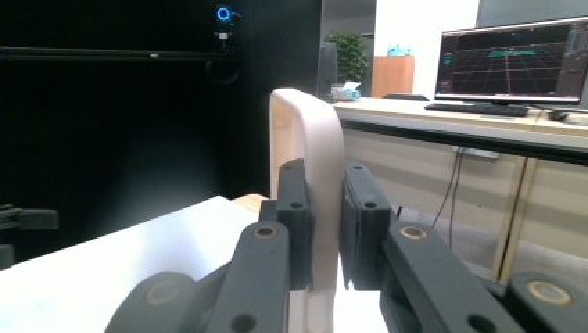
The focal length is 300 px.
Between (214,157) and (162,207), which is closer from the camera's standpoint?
(162,207)

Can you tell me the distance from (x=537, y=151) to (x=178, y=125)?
4.626 ft

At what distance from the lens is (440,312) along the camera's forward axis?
4.7cm

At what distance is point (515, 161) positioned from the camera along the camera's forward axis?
119.8 cm

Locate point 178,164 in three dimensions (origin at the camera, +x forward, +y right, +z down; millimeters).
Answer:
(1505, -576, -6)

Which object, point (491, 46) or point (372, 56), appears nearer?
point (491, 46)

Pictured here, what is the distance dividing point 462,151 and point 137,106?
1.43 metres

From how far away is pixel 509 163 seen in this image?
121.0cm

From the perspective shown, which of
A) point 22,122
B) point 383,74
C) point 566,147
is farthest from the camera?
point 383,74

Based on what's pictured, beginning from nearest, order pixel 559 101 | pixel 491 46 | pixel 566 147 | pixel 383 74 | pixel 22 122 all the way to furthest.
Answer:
pixel 566 147
pixel 22 122
pixel 559 101
pixel 491 46
pixel 383 74

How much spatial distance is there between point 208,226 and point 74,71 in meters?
0.97

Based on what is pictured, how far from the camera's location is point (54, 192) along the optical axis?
45.34 inches

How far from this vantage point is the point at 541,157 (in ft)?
2.77

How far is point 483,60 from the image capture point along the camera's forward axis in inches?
57.88

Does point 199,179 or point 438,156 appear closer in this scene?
point 438,156

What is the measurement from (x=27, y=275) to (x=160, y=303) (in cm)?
58.0

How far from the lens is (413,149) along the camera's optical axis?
1.46 meters

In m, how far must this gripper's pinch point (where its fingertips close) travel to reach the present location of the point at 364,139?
1.58

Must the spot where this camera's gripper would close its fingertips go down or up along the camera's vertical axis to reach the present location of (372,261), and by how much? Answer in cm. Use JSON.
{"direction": "down", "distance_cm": 1.8}

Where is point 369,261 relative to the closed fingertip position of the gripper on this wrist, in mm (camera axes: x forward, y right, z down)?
(-35, 11, 18)

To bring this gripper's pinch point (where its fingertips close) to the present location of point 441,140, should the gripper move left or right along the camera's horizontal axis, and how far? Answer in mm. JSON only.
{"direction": "right", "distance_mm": 494}

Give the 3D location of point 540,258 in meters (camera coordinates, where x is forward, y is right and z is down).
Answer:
(1.260, 1.039, 0.392)

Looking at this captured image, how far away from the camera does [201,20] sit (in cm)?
144.6

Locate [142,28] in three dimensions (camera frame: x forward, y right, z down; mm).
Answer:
(1258, -636, -577)

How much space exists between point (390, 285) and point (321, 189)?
3.1 cm

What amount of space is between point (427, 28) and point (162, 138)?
3.88 metres

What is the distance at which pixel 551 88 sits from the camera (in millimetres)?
1311
